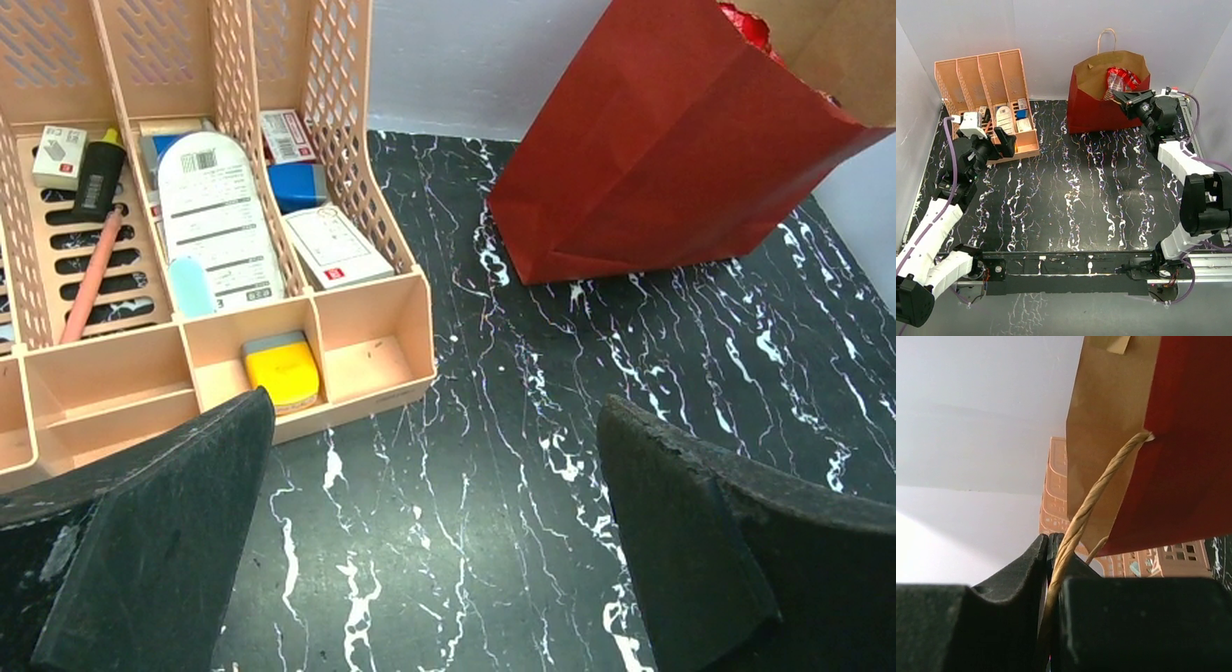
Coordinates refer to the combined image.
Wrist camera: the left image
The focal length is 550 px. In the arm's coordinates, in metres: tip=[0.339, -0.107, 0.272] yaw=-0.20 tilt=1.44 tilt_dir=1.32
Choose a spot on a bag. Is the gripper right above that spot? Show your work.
Bag: at (672, 154)
Spot straight below the gripper: (319, 567)
Gap right in the image: about 0.192 m
Gap up in the image: about 0.247 m
Image right, in the arm's axes = (cos(yaw), sin(yaw)) = (cos(-0.20), sin(-0.20)) = (0.980, -0.199)
Image up, in the arm's axes = (-sin(yaw), cos(yaw)) = (0.199, 0.980)
Move = gap right * image right + gap up * image up = 0.192 * (0.980, -0.199) + 0.247 * (0.199, 0.980) = (0.237, 0.204) m
Goal = tip + move = (0.339, -0.107) + (0.237, 0.204) = (0.576, 0.097) m
Length of the move = sqrt(0.237^2 + 0.204^2) = 0.313 m
Lined up (within 0.02 m)? 0.313 >= 0.02, so no
